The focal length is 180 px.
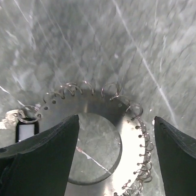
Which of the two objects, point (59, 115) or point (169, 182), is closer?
point (169, 182)

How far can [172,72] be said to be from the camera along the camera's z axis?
0.216 m

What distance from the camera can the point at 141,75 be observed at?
8.53 inches

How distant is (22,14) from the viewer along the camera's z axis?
0.716 feet

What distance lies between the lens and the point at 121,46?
0.217 meters

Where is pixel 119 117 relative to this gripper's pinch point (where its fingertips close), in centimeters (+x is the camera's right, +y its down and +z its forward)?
(1.1, 0.6, 6.8)

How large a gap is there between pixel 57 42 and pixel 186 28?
6.50 inches

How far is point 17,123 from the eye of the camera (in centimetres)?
21.7

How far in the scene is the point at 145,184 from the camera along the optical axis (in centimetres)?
21.6

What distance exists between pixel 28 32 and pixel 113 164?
187mm

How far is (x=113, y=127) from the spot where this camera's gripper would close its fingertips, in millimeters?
71

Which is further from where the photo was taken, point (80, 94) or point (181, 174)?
point (80, 94)

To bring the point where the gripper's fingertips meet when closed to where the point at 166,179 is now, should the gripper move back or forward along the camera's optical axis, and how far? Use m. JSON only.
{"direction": "back", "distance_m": 0.048}

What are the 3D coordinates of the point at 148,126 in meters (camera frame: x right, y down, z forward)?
(0.064, 0.036, 0.216)

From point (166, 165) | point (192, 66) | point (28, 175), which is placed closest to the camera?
point (28, 175)

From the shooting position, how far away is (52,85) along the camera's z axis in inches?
8.56

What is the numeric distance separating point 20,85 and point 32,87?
0.040 ft

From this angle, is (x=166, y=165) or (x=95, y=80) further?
(x=95, y=80)

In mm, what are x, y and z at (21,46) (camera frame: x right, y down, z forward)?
(-87, -59, 218)

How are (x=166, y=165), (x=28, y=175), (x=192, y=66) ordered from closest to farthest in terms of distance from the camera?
(x=28, y=175)
(x=166, y=165)
(x=192, y=66)

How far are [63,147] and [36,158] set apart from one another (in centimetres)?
3.4

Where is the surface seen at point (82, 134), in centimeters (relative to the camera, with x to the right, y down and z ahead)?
(-1.7, 4.4, 21.7)

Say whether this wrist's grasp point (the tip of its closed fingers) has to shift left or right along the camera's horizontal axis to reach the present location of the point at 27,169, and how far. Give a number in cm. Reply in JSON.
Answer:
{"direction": "left", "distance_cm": 4.3}

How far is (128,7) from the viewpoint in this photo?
0.713 ft

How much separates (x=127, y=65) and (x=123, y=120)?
0.069m

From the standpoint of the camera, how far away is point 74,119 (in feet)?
0.460
